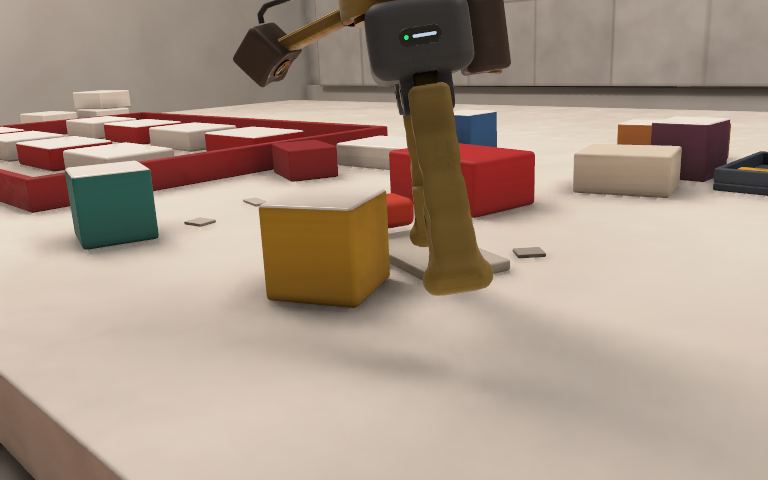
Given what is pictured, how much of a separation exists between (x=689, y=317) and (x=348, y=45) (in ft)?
9.688

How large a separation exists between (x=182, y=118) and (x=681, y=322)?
4.140 ft

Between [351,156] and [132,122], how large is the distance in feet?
1.880

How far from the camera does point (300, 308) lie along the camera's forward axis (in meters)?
0.408

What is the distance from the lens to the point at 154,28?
2878mm

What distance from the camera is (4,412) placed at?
1.147ft

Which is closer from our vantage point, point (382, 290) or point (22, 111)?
point (382, 290)

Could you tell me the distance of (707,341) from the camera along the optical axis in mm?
339

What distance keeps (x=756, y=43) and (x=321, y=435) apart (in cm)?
213.2

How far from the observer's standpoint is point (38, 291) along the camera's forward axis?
46.0 cm

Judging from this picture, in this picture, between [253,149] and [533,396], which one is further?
[253,149]

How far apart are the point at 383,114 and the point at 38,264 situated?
1.202 metres

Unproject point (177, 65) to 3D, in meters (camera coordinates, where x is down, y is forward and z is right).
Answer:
(-0.745, 2.976, -0.882)

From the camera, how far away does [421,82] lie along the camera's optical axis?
0.321 meters

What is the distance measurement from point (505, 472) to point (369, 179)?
1.950 feet

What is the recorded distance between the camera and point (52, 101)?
2.638 meters

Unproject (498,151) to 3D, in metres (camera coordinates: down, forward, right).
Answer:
(-0.082, 0.641, 0.105)

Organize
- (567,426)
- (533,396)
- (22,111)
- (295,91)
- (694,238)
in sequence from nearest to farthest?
(567,426), (533,396), (694,238), (22,111), (295,91)

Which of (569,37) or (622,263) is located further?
(569,37)

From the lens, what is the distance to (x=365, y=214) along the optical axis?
1.336ft

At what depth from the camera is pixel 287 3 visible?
3.326m

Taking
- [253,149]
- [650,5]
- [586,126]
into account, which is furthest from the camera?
[650,5]

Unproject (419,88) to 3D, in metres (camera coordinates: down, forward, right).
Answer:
(-0.068, 0.312, 0.016)
